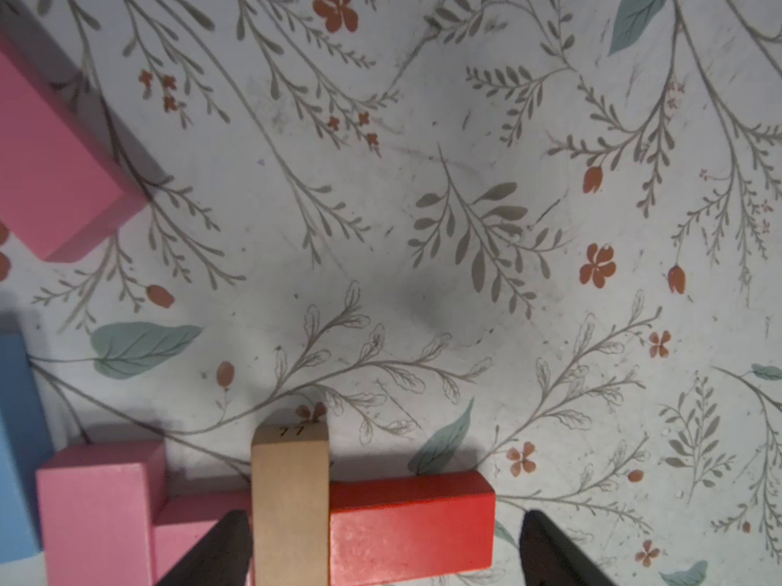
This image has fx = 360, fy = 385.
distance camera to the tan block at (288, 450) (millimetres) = 115
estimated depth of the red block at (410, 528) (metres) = 0.125
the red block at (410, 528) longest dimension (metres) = 0.059
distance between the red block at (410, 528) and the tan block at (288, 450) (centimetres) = 5.0
